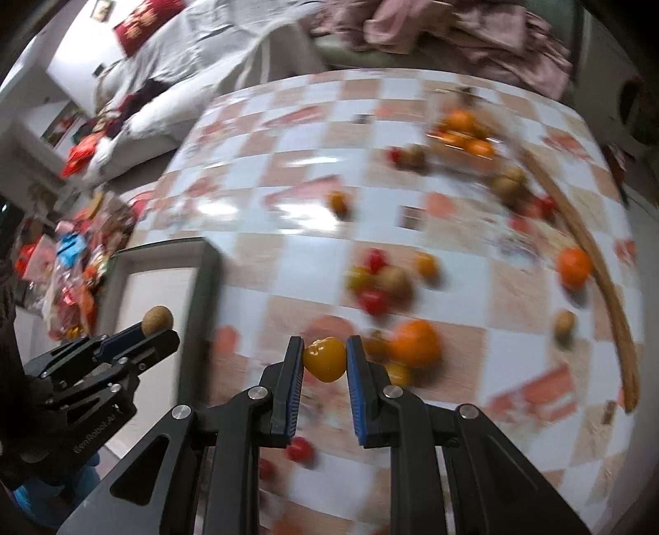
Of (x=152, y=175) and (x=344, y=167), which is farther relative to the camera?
(x=152, y=175)

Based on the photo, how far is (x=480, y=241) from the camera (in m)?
0.201

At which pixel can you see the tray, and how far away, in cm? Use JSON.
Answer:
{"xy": [164, 288], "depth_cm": 28.2}

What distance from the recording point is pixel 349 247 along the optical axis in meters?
0.234

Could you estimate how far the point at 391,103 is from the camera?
0.295m

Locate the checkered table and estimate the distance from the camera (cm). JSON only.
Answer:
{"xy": [288, 197], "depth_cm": 27.6}

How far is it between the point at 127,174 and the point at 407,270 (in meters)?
2.563

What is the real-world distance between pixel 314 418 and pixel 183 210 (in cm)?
33.0

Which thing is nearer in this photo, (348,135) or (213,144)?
(348,135)

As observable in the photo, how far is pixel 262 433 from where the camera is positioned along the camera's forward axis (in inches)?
2.44

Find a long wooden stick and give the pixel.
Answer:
[610,288]

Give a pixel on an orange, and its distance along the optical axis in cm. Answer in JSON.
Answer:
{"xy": [414, 343], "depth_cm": 16.2}

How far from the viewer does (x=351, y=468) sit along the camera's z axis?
0.166 metres

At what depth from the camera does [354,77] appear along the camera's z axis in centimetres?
33.4

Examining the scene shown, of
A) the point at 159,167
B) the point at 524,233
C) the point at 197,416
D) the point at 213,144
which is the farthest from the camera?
the point at 159,167

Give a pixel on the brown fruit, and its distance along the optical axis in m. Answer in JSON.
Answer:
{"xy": [158, 319], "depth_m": 0.158}

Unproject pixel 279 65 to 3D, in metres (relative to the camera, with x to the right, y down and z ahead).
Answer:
(-0.164, -0.813, 0.688)

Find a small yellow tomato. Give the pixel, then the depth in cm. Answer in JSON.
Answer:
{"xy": [326, 360], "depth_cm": 10.9}

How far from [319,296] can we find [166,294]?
202 millimetres

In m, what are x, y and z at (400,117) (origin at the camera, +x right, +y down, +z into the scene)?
(0.104, -0.221, 0.280)

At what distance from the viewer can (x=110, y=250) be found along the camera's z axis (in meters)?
0.602

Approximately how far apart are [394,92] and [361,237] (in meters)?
0.272

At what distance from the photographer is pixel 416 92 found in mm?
291
